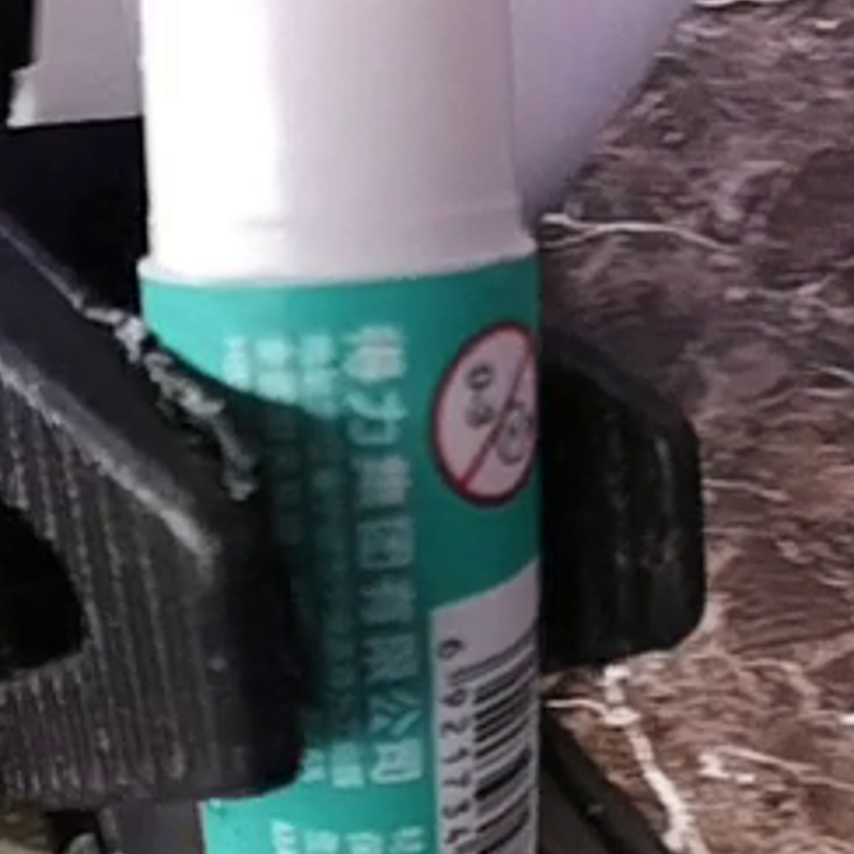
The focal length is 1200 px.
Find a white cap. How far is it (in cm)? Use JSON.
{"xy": [327, 1], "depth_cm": 5.7}
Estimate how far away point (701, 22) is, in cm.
66.2
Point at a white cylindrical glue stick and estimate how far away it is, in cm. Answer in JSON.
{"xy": [344, 253], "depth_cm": 5.9}
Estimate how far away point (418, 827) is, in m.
0.067
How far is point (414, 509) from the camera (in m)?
0.065
